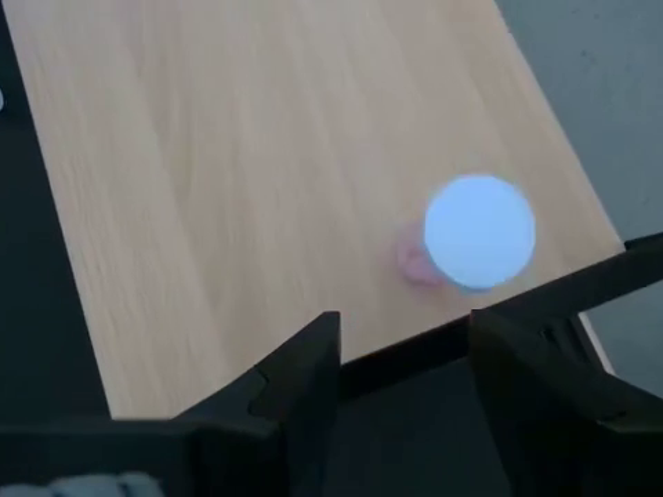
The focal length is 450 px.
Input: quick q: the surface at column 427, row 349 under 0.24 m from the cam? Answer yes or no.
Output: yes
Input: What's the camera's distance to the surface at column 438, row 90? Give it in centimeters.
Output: 17.7 cm
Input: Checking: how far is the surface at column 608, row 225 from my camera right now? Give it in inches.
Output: 6.2 in
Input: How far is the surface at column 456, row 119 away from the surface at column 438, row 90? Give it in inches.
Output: 0.6 in
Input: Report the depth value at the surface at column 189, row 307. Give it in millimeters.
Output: 174 mm
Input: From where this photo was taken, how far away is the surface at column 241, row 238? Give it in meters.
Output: 0.177 m
